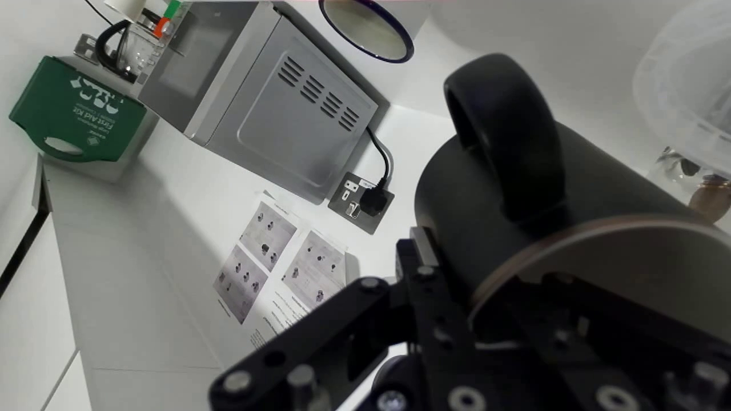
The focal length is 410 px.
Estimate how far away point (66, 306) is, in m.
0.669
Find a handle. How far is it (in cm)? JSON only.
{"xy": [495, 103], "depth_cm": 11.9}
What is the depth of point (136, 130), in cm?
128.2
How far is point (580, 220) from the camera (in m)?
0.117
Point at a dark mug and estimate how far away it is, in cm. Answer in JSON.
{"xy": [534, 207], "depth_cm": 12.3}
